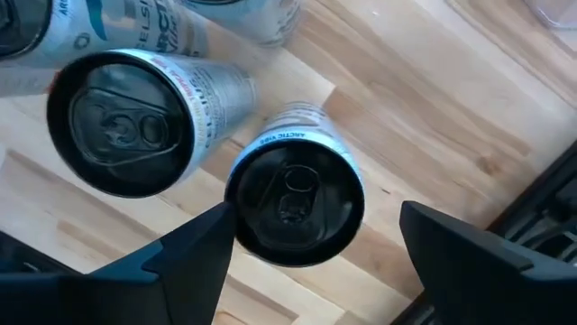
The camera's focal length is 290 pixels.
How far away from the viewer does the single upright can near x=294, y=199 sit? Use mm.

114 mm.

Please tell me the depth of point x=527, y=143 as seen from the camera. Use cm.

25.8 cm.

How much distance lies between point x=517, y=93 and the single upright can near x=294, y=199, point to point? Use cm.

24.2 cm.

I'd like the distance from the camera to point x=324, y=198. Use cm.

11.4 cm.

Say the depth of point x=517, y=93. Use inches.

9.7 in.

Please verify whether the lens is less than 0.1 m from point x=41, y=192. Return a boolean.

False

